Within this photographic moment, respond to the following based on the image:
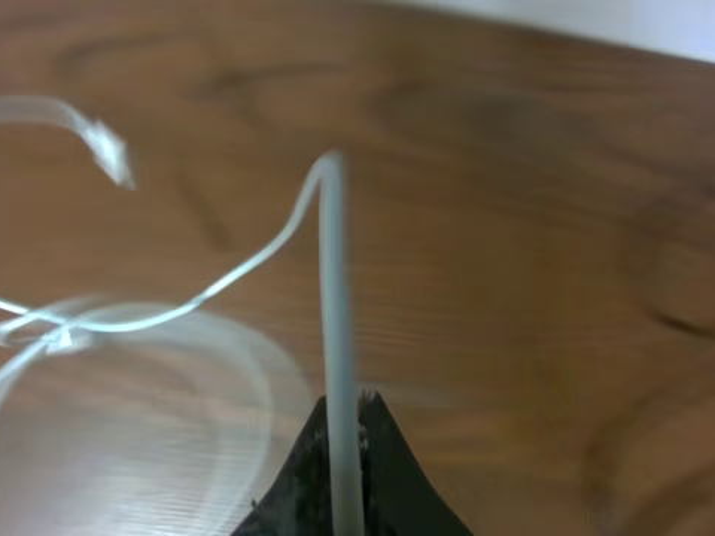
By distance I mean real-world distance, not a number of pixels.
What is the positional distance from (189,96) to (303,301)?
0.182 m

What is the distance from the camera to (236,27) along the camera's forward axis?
1.238 feet

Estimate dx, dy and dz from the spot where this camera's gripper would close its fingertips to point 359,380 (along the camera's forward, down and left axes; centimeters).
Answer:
(27.0, 5.0, -0.5)

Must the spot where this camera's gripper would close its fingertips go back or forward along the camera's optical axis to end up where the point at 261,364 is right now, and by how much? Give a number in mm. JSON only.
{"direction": "forward", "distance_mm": 263}

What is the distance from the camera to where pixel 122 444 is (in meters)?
0.341

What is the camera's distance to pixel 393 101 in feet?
1.273

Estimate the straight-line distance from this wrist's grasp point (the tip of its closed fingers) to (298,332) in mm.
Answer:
271

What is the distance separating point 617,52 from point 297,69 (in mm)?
272

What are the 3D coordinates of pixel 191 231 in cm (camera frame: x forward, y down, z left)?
(36.0, -2.8, 12.6)

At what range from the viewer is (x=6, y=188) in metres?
0.346

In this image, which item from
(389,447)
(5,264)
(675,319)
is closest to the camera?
(389,447)

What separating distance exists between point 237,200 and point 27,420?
0.219 metres

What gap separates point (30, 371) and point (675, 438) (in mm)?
495

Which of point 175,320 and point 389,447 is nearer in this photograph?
point 389,447

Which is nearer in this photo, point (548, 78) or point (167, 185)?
point (167, 185)

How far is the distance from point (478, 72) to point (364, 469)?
39.5 cm

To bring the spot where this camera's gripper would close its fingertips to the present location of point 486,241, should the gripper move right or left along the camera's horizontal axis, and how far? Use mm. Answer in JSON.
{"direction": "right", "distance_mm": 106}

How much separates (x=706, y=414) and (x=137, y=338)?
17.67 inches

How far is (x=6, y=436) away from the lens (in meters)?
0.331

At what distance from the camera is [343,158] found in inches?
14.92

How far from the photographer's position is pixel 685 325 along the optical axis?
15.79 inches

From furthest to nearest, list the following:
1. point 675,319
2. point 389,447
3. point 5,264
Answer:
point 675,319 → point 5,264 → point 389,447

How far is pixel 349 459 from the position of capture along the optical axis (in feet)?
0.222

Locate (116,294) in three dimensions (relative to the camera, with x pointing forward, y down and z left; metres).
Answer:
(0.349, 0.019, 0.178)

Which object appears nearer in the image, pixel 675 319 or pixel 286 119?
pixel 286 119

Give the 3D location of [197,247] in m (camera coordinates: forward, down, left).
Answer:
(0.359, -0.015, 0.121)

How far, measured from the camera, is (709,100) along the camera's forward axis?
0.422 metres
